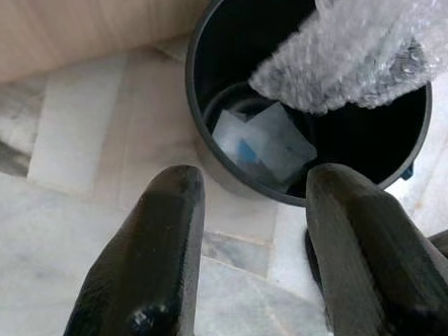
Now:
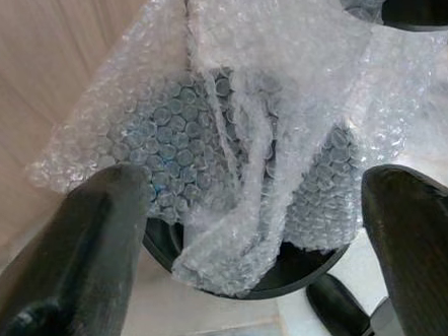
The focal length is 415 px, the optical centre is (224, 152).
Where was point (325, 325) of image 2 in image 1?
[312, 268]
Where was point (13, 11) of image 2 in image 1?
out of view
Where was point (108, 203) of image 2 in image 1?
on the gripper
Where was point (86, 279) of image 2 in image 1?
on the gripper
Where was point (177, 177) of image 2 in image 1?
moved
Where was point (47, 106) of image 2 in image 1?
out of view
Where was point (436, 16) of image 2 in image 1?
moved
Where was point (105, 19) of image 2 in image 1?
out of view
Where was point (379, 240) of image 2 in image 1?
on the gripper
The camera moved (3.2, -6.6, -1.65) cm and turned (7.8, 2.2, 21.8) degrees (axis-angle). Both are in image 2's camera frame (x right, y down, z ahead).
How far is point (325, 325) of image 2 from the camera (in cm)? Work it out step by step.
Match in image 1: (312, 268)
Lens distortion: small
Without the rotation = (312, 268) rotated by (-7.8, -2.2, -21.8) degrees = (348, 289)
Shift in y = 289 − 325 = -36 px
Pixels from centre = 289 − 152 = 137 px
Depth = (focal length × move down − pixels from centre × move ahead) ÷ shift = (415 × (-6.6) − 137 × (-1.65)) ÷ (-36) = (-2739 − (-226.05)) ÷ (-36) = -2512.95 ÷ (-36) = 69.8 cm
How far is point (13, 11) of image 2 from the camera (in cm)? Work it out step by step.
Match in image 1: out of view, so can't triangulate
Depth by eye ≈ 32.8 cm
